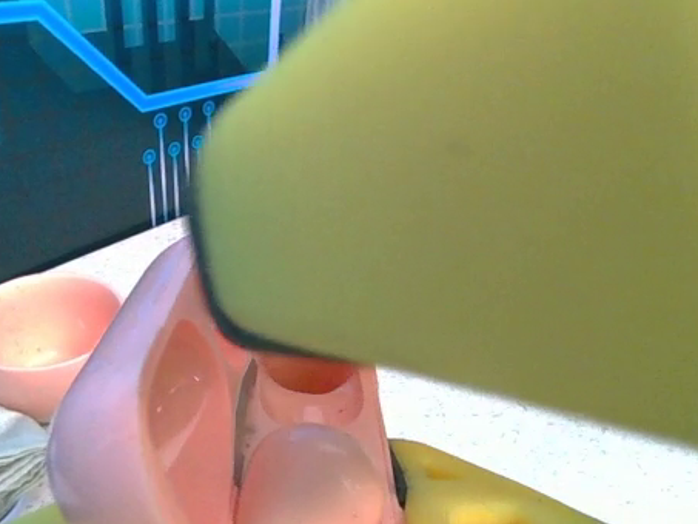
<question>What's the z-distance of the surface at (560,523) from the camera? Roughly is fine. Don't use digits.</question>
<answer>three inches</answer>
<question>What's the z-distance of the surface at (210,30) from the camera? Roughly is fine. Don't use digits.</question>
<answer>twenty-seven inches</answer>
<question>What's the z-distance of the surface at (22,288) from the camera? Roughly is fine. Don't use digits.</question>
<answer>eighteen inches</answer>
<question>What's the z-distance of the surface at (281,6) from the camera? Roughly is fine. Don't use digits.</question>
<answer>thirty inches</answer>
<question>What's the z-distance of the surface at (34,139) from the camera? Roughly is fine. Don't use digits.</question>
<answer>twenty-two inches</answer>
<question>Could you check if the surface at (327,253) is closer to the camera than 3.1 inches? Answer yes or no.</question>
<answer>yes</answer>
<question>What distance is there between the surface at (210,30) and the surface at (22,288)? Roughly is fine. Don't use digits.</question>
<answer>fifteen inches</answer>
